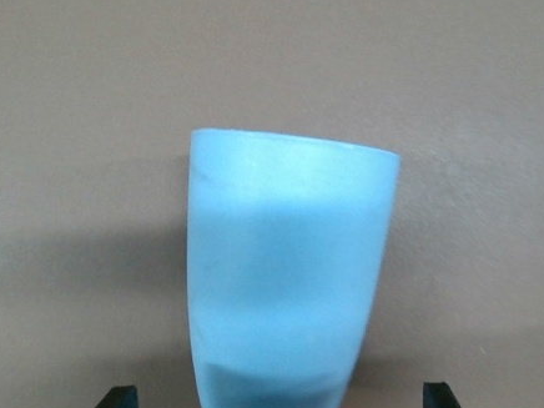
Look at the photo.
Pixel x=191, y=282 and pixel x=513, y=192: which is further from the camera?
pixel x=513, y=192

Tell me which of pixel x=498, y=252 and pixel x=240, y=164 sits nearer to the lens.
pixel x=240, y=164

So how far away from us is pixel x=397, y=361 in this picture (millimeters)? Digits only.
209

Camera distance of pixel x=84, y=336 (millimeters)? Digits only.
224

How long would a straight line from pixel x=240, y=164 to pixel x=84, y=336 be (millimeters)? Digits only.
128

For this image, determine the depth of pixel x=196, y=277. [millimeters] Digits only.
168

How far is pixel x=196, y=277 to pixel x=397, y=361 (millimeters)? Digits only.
102

